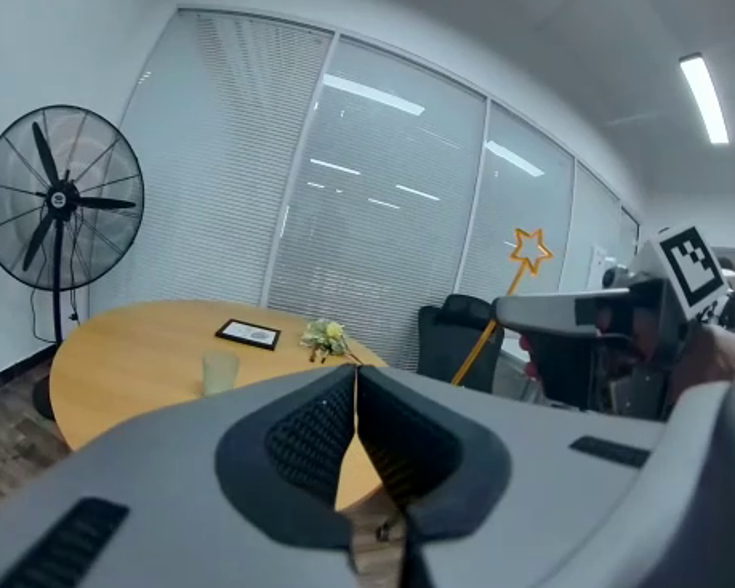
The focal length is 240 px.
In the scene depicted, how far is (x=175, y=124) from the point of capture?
0.85m

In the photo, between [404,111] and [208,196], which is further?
[404,111]

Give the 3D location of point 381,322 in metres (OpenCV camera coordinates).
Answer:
(0.083, 0.167, 1.404)

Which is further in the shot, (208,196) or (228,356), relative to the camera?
(208,196)

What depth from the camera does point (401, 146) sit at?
1.20m

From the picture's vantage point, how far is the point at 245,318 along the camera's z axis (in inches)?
37.23

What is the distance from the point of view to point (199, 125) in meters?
0.89

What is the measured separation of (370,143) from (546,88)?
6.166ft

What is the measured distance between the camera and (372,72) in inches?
41.50

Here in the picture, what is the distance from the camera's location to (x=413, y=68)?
110.4 centimetres

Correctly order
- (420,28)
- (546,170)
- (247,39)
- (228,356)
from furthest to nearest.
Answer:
(546,170)
(420,28)
(247,39)
(228,356)

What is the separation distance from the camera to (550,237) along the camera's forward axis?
1.66 m

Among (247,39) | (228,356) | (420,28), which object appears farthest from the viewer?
(420,28)

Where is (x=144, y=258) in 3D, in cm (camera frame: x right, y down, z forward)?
(-117.0, -13.8, 97.9)

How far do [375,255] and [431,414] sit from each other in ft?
4.12

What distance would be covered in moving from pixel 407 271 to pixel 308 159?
0.83m

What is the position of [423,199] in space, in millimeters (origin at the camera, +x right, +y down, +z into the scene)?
(331, -537, 1307)

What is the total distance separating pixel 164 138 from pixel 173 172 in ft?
0.69

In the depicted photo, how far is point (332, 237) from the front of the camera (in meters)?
1.22

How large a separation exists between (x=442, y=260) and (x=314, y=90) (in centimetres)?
123.4

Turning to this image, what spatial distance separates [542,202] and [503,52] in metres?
1.30

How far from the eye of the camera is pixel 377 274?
52.41 inches

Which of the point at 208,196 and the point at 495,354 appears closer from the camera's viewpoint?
the point at 208,196
